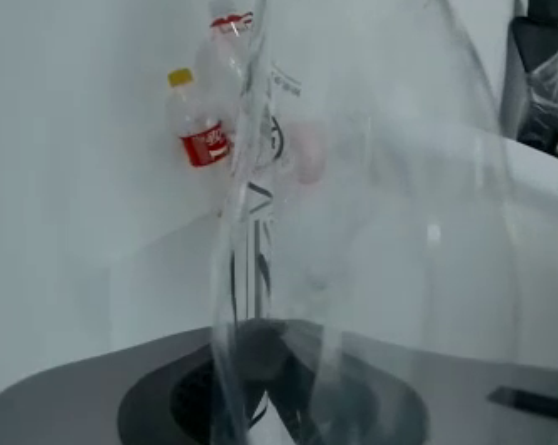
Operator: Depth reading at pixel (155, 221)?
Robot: Around 38.2 centimetres.
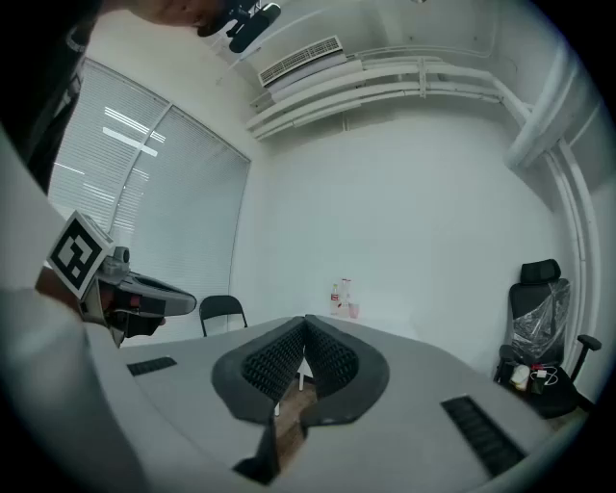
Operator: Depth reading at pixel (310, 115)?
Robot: Around 134.3 centimetres.
